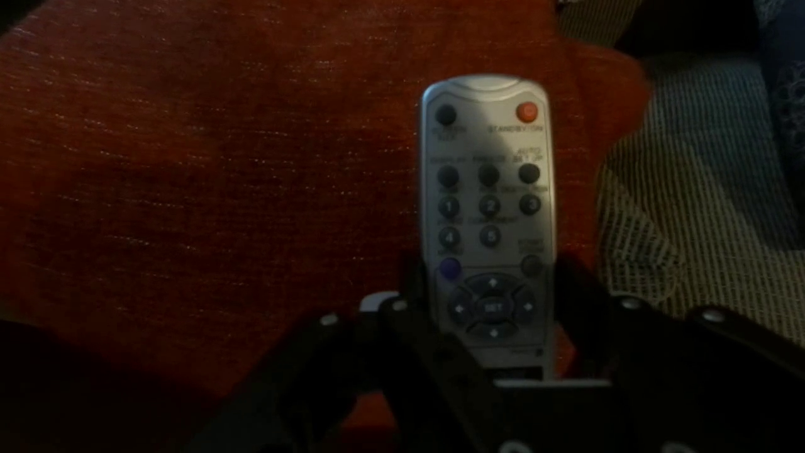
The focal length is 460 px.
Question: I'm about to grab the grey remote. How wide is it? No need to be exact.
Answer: The breadth of the grey remote is about 5 cm.

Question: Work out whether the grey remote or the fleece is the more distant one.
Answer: Of the grey remote and the fleece, the one sitting further away is the fleece.

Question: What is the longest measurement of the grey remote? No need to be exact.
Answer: The estimate for the length of the grey remote is 10 cm.

